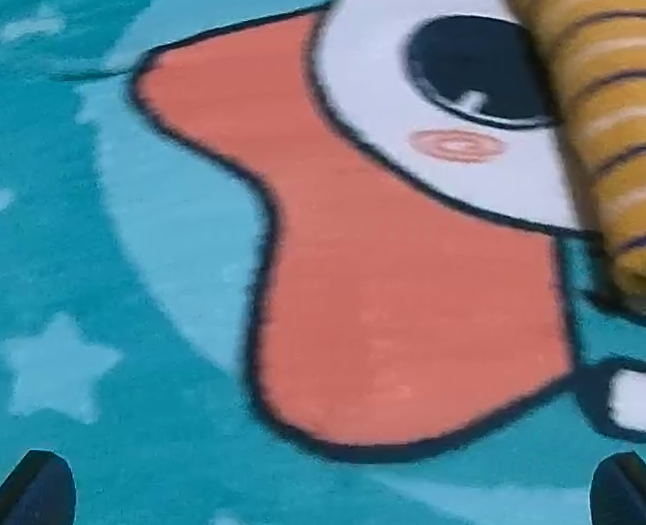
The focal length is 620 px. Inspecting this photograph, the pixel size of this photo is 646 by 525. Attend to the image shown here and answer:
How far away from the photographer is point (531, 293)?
255 mm

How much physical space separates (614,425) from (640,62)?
0.548 ft

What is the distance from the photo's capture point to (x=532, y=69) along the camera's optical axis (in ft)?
1.07

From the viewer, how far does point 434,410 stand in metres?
0.23

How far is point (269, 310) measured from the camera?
25.5cm

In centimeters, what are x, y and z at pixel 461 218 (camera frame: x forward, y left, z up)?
(27.6, -6.3, 2.0)

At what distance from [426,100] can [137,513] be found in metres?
0.24

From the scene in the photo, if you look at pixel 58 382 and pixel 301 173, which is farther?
pixel 301 173

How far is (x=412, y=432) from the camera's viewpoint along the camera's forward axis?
0.23 metres

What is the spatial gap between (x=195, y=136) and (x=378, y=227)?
108 mm

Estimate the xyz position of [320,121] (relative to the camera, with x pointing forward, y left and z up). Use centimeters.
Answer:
(31.0, 0.1, 7.2)

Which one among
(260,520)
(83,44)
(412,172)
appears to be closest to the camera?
(260,520)

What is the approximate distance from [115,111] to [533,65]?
0.24 meters

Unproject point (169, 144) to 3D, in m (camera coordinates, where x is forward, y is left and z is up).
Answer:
(0.307, 0.079, 0.061)

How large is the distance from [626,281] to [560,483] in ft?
0.29

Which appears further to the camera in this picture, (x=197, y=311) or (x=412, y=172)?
(x=412, y=172)

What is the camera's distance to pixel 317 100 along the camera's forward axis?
1.040 feet

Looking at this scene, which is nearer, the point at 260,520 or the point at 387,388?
the point at 260,520

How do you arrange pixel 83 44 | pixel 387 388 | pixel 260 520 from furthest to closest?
pixel 83 44
pixel 387 388
pixel 260 520

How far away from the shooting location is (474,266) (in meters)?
0.26

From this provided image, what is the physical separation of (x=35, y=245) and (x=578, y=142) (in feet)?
0.87

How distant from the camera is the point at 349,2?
1.185ft

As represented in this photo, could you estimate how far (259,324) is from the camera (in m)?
0.25
